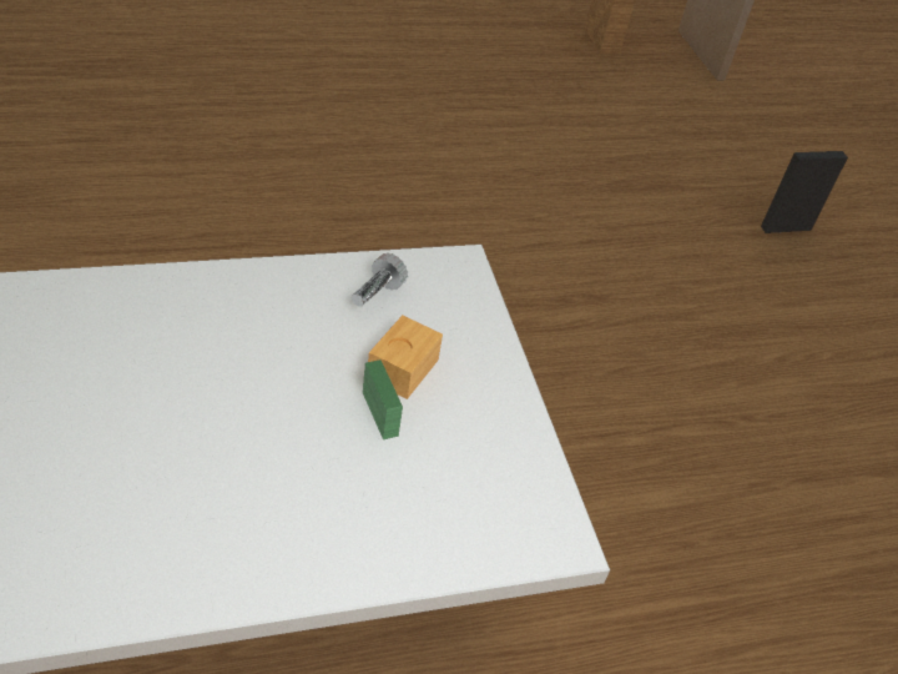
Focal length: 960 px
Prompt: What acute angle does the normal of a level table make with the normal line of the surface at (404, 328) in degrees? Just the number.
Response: 0

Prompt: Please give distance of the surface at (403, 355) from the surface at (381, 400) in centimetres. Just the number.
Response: 7.8

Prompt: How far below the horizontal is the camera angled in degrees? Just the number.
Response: 45

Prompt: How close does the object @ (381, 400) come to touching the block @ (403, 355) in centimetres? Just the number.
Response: 0.7

